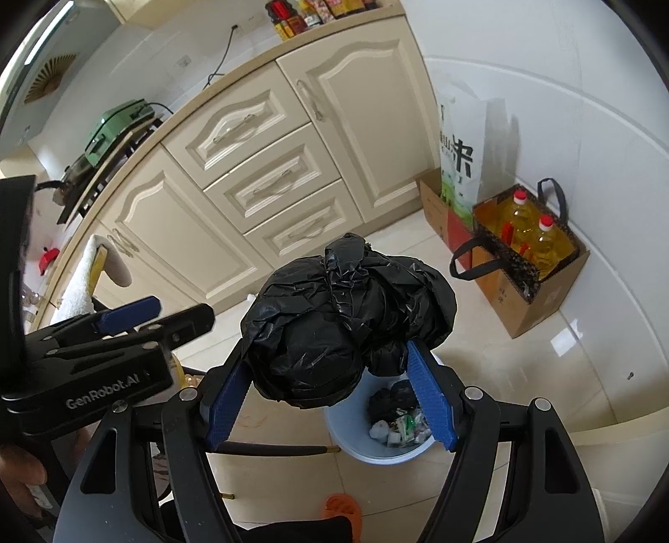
> What is the depth value of the crumpled black trash bag at (346, 326)? A rough figure will do.
approx. 4 in
> Which sits further from the lens, pixel (464, 291) or pixel (492, 350)?
pixel (464, 291)
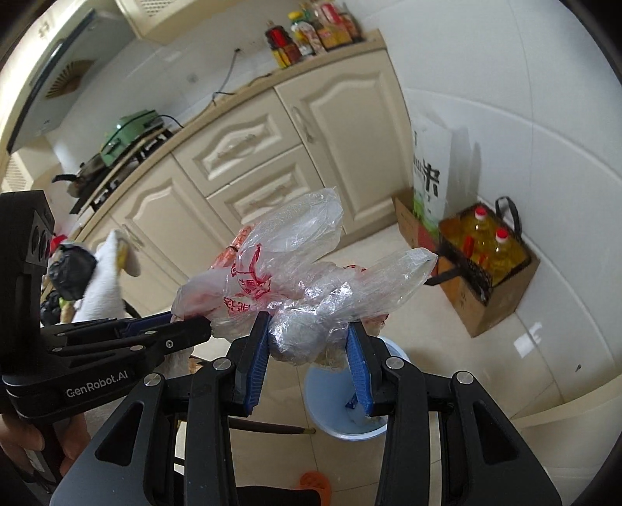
> What is the depth value of the light blue trash bucket at (345, 413)? A rough figure will do.
approx. 21 in
> Which sits further from the lens, pixel (311, 456) or pixel (292, 324)?
pixel (311, 456)
